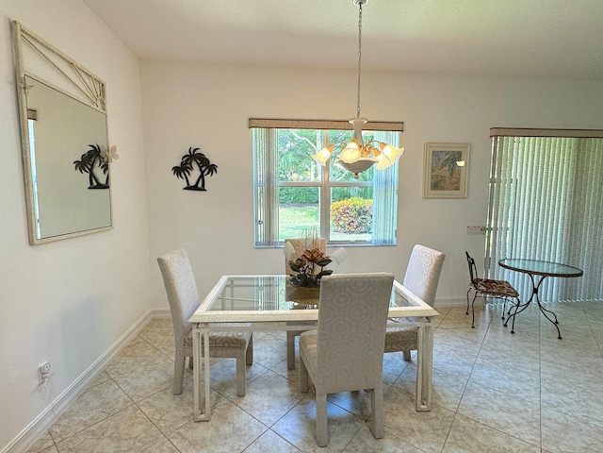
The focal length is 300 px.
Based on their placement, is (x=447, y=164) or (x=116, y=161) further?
(x=447, y=164)

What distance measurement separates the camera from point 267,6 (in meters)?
2.25

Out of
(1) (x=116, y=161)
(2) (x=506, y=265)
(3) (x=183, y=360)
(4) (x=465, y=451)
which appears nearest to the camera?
(4) (x=465, y=451)

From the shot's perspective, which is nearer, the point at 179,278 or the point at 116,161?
the point at 179,278

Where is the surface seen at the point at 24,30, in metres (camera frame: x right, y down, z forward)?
(-1.54, -1.09, 1.67)

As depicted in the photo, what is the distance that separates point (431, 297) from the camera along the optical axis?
214 centimetres

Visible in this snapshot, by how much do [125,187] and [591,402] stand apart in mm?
4076

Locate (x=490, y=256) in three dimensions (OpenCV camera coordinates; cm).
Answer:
(236, 37, 375)

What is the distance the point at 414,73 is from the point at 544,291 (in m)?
3.22

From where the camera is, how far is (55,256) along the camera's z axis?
6.28ft

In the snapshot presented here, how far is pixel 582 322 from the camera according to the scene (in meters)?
3.33

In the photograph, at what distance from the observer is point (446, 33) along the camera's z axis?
261cm

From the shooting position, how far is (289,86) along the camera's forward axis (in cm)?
337

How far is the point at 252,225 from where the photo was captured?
3.49 meters

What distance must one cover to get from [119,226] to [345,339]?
232 cm

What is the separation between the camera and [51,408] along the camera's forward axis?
184cm

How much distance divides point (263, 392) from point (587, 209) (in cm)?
444

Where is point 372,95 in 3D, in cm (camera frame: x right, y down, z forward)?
(82, -151, 347)

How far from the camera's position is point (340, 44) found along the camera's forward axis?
9.24 feet

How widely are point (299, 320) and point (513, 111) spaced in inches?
145

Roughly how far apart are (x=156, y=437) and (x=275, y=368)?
95 centimetres

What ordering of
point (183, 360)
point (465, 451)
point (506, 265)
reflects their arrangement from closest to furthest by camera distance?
1. point (465, 451)
2. point (183, 360)
3. point (506, 265)

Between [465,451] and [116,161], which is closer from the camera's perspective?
[465,451]
